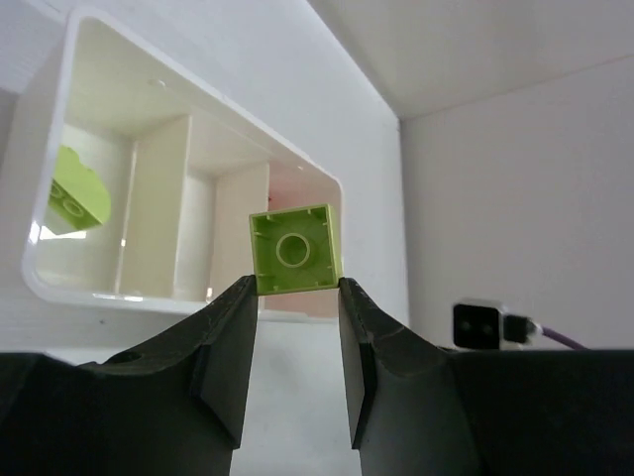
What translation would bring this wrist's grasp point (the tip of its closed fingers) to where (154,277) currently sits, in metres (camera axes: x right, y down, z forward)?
(-0.099, 0.005, 0.095)

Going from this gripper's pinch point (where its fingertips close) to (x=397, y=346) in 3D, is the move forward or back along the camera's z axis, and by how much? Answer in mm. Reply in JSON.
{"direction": "back", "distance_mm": 67}

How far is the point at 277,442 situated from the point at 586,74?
2.756 ft

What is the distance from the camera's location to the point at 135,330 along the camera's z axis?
28.2 cm

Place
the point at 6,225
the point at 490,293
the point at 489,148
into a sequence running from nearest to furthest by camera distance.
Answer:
the point at 6,225, the point at 490,293, the point at 489,148

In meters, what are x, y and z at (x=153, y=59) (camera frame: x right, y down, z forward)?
(-0.093, -0.103, 0.214)

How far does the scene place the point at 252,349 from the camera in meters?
0.135

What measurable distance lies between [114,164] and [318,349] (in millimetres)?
317

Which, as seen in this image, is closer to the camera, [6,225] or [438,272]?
[6,225]

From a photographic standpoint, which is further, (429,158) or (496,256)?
(429,158)

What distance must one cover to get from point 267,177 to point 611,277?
0.643 m

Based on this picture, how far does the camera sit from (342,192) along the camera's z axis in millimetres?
387

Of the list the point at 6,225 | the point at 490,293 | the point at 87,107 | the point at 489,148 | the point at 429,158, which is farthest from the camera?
the point at 429,158

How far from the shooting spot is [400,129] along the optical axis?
924mm

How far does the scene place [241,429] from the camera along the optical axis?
11.6 centimetres

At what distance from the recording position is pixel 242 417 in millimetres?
116

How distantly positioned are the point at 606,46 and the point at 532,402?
0.882 meters

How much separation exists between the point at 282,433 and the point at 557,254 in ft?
1.932

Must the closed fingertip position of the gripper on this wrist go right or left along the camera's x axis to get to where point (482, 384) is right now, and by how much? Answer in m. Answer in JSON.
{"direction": "right", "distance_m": 0.020}

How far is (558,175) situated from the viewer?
729 millimetres

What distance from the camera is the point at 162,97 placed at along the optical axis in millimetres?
244

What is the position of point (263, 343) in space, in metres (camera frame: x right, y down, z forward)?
(-0.058, 0.103, 0.399)

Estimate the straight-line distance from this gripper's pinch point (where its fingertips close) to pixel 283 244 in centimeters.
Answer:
1.8

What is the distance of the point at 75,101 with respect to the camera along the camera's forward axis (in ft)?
0.786

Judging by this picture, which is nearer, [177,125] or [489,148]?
[177,125]

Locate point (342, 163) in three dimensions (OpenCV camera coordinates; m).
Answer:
(0.036, -0.125, 0.605)

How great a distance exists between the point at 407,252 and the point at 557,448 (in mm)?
855
